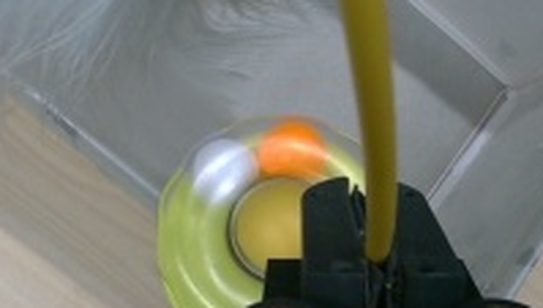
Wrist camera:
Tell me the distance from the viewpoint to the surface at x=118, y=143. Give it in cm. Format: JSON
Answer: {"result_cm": 46.4}
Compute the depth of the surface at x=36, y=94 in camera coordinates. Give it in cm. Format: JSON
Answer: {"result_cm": 46.5}
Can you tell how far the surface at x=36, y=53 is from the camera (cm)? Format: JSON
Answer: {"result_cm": 47.0}
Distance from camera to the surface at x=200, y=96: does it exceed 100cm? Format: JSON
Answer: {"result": false}
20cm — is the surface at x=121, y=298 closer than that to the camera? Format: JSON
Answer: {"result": false}
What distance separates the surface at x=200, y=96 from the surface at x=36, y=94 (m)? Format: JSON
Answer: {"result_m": 0.123}
